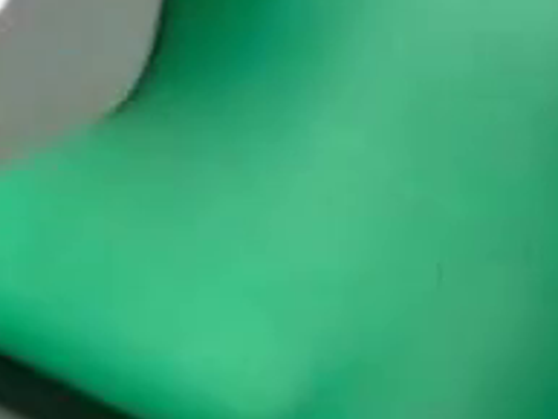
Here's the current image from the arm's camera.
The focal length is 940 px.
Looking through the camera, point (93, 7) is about 16.4 centimetres away.
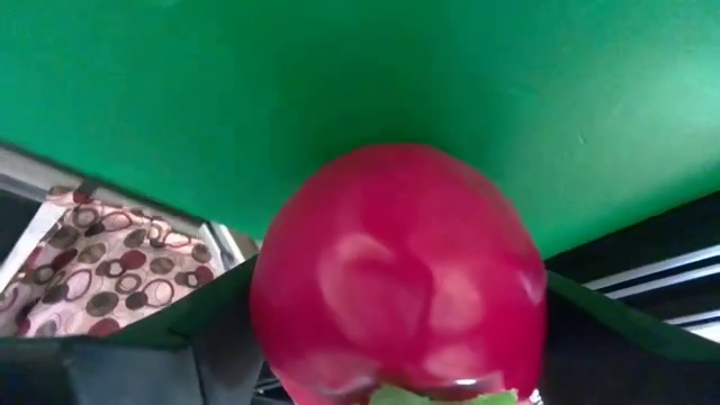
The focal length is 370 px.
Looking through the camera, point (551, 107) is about 8.4 centimetres away.
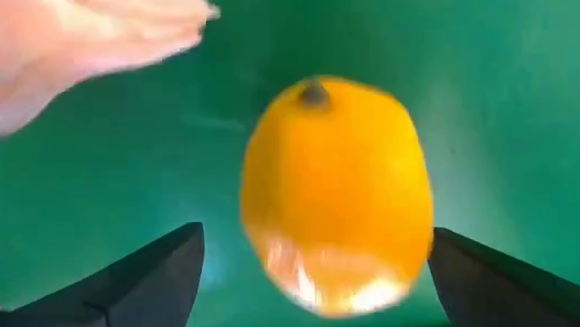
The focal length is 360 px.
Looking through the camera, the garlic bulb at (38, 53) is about 6.9 centimetres away.
